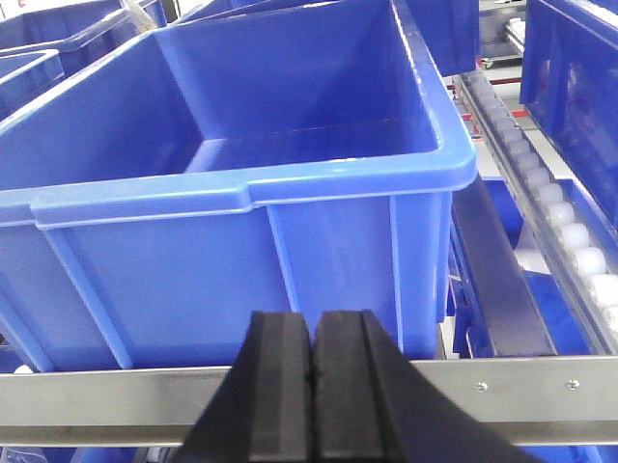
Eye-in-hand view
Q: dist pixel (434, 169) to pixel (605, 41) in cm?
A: 27 centimeters
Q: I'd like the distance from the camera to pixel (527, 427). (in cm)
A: 35 centimeters
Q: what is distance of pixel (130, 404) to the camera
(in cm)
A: 36 centimeters
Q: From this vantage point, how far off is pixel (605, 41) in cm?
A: 40 centimeters
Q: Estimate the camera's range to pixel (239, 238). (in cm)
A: 28 centimeters
